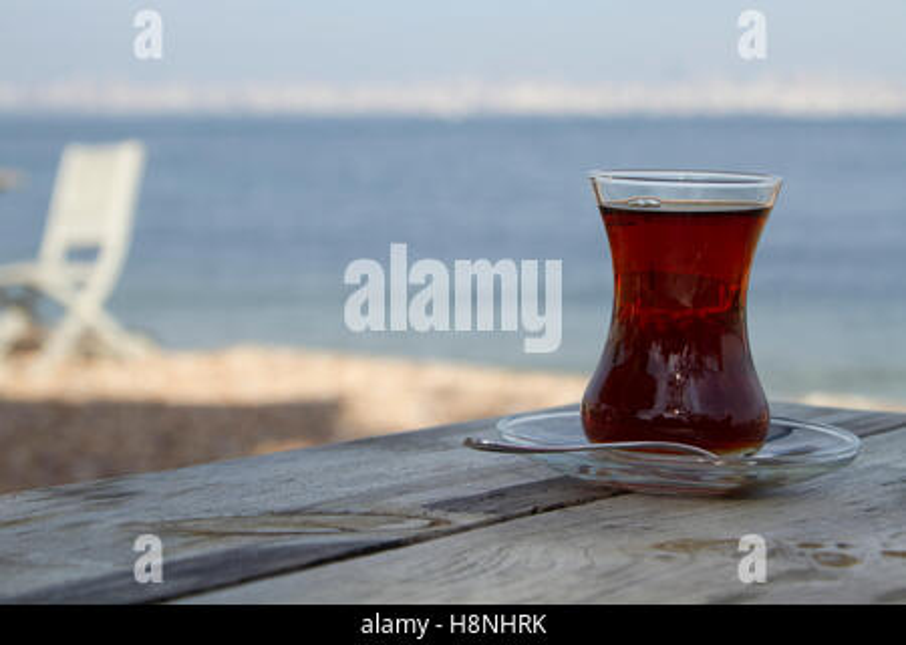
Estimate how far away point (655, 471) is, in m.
0.729
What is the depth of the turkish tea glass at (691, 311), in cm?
74.5
